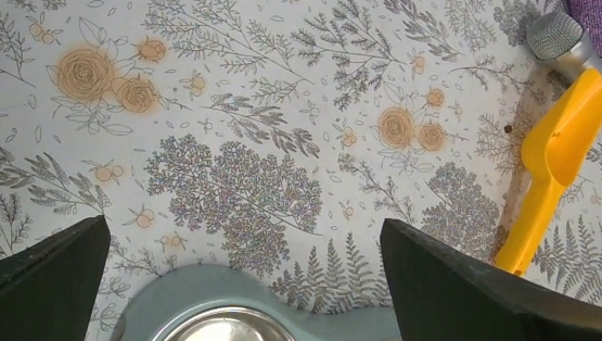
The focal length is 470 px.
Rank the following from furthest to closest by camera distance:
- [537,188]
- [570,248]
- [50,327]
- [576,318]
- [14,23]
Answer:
[570,248]
[537,188]
[14,23]
[50,327]
[576,318]

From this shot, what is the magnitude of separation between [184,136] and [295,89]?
10.7cm

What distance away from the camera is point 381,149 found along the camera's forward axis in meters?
0.445

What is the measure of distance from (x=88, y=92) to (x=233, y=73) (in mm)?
119

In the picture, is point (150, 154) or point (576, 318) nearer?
point (576, 318)

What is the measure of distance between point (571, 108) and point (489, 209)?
121mm

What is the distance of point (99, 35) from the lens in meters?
0.348

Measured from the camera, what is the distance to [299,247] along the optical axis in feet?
1.339

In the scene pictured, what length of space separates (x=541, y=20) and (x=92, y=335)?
1.688 feet

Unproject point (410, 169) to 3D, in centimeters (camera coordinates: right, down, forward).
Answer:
(10.2, -0.1, 45.7)

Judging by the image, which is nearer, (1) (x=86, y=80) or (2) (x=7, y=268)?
(2) (x=7, y=268)

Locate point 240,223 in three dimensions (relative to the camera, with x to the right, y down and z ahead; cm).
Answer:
(-5.2, 4.4, 38.7)

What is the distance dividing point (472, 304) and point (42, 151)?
328mm

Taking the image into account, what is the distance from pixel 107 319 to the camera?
1.120 ft

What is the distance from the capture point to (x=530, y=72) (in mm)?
526

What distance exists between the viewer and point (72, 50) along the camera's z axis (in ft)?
1.113

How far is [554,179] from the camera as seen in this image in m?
0.470

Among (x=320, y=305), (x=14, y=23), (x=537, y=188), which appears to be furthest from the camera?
(x=537, y=188)

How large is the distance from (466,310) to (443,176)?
0.393 meters

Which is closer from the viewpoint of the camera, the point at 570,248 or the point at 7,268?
the point at 7,268

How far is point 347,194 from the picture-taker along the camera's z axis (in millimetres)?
429

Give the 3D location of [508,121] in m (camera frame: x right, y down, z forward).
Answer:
(0.214, -0.052, 0.510)

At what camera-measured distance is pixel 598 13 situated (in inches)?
20.61
